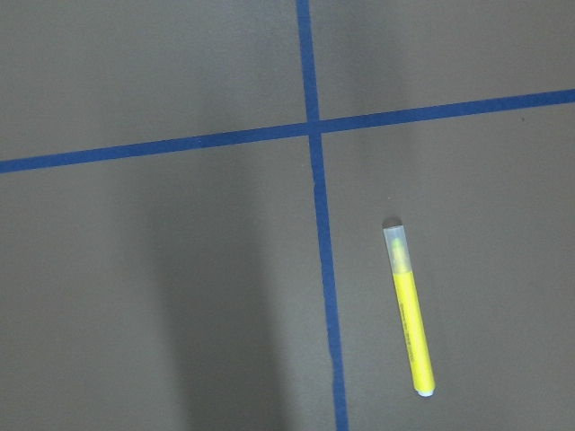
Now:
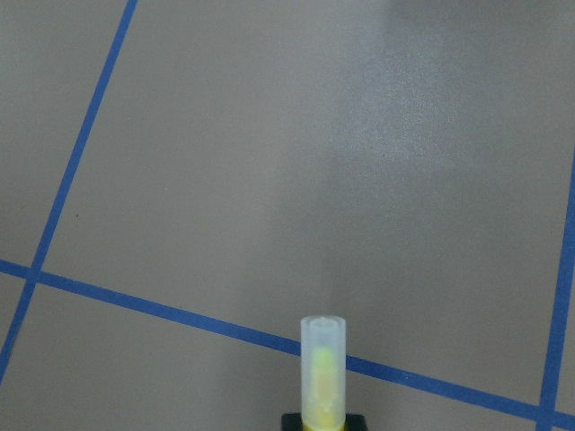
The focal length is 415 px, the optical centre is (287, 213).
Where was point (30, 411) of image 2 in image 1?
out of view
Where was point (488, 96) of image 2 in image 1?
out of view
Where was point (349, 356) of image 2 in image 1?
[149, 142]
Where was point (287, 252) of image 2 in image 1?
[67, 74]
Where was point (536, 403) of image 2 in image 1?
[304, 120]
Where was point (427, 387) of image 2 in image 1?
[218, 142]
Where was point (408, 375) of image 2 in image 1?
[201, 139]
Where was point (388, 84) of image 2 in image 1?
out of view
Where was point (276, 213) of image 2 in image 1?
[43, 42]
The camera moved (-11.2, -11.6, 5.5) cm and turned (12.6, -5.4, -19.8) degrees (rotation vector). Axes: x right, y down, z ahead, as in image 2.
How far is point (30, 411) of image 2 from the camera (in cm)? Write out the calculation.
Match in image 1: out of view, so can't triangulate
Depth ≈ 32.5 cm
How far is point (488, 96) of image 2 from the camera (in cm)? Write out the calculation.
Match in image 1: out of view, so can't triangulate
Depth ≈ 32.4 cm
